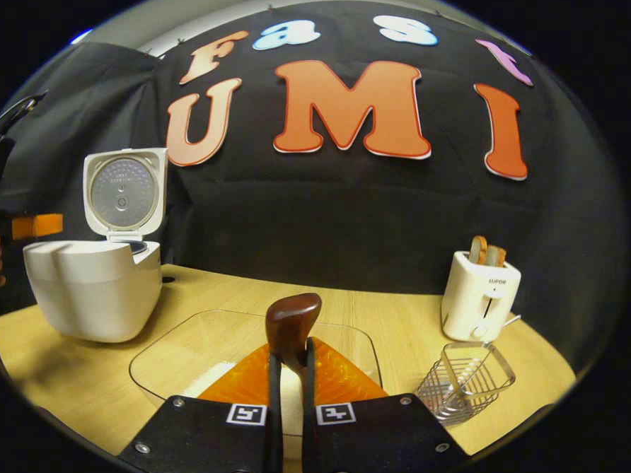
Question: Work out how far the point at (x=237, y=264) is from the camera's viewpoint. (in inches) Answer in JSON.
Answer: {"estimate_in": 24.4}

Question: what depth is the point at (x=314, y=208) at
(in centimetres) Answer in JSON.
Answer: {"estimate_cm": 54.2}

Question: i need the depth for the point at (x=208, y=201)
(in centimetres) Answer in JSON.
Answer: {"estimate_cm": 58.0}

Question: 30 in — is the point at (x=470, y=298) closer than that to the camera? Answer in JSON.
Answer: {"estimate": true}

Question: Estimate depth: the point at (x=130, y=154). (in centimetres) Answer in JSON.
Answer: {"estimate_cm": 36.1}

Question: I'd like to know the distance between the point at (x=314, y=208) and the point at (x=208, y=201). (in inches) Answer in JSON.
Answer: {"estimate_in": 11.9}

